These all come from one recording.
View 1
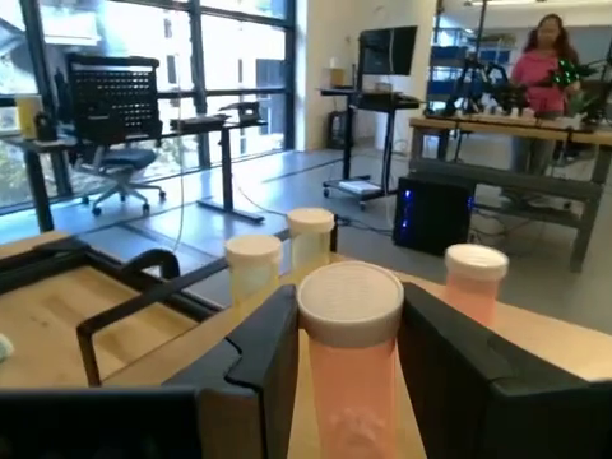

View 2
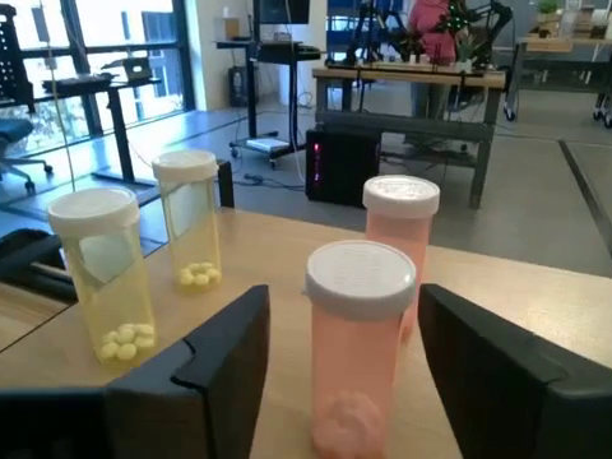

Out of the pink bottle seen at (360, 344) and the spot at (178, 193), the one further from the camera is the spot at (178, 193).
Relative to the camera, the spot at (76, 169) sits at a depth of 327 cm.
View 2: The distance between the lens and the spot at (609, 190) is 308 cm.
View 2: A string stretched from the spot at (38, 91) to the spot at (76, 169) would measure 124 cm.
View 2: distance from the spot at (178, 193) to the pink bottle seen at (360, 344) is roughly 11 cm
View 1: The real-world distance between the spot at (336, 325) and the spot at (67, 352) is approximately 45 cm.
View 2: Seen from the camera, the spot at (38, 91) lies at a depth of 213 cm.
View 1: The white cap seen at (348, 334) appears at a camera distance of 9 cm.
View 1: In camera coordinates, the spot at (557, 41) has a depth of 284 cm.
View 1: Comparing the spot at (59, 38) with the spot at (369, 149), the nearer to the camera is the spot at (59, 38).
